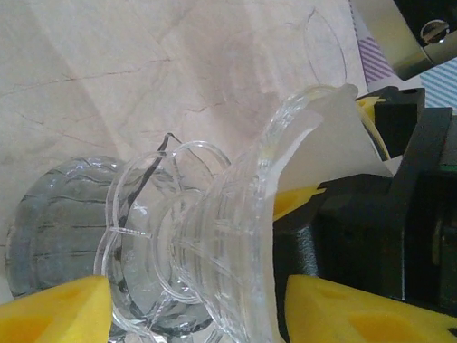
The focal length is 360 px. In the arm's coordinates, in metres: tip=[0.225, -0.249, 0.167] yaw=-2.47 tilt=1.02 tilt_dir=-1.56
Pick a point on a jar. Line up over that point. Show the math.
Jar: pixel (55, 231)
Where the gripper would land: (12, 279)
Error right in the picture ≈ 0.009 m
Error up in the picture ≈ 0.024 m
Picture right, in the arm's axes = (cos(yaw), sin(yaw)) = (cos(-2.47), sin(-2.47)) = (-0.783, -0.622)
Picture up, in the arm's axes = (-sin(yaw), cos(yaw)) = (0.622, -0.783)
Move = error right × picture right + error up × picture up = 0.009 × (-0.783, -0.622) + 0.024 × (0.622, -0.783) = (0.008, -0.024) m
Goal = tip + move = (0.225, -0.249) + (0.008, -0.024) = (0.233, -0.273) m
Distance to move = √(0.008² + (-0.024)²) = 0.025 m
Already lined up (within 0.02 m)? 0.025 ≥ 0.02, so no
